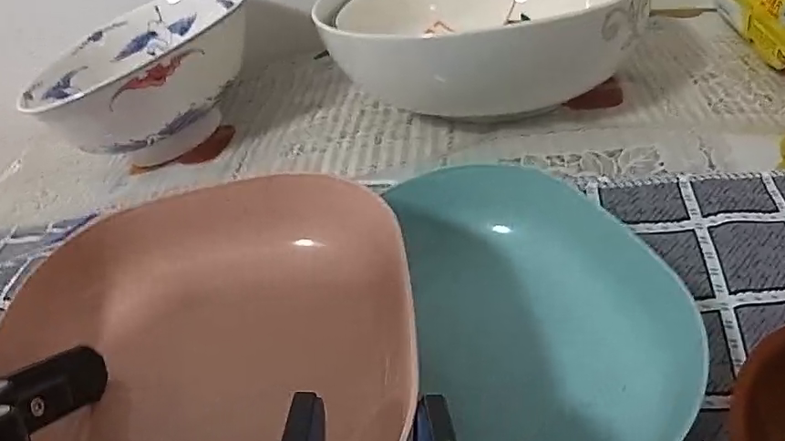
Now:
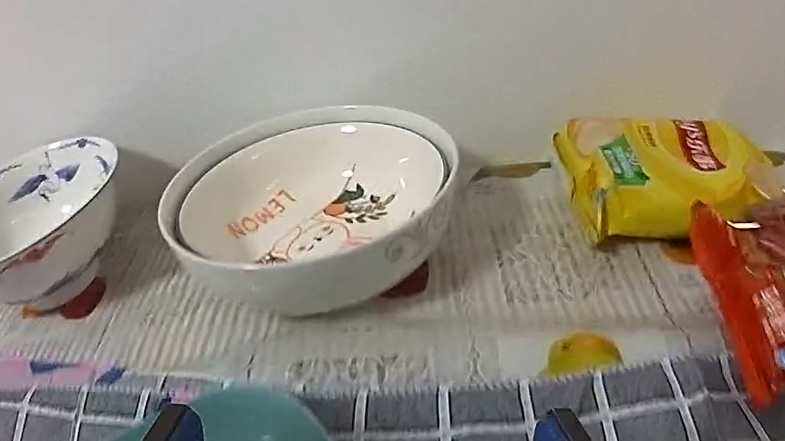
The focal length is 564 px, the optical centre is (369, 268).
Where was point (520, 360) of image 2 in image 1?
[753, 155]
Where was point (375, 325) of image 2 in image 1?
[579, 128]
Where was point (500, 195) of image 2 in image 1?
[670, 30]
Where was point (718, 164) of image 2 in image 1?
out of view
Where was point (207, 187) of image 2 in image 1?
[363, 6]
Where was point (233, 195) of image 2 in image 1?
[392, 17]
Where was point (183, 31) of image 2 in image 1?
out of view
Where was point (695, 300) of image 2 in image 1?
out of view
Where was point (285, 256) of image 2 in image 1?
hidden
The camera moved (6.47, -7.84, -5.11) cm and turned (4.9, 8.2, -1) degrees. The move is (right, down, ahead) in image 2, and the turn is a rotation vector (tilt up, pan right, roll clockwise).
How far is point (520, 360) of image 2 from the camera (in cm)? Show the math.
Match in image 1: (753, 155)
Lens distortion: too large to triangulate
Estimated depth ≈ 28.8 cm
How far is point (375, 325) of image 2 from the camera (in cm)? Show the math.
Match in image 1: (579, 128)
Lens distortion: too large to triangulate
Estimated depth ≈ 32.9 cm
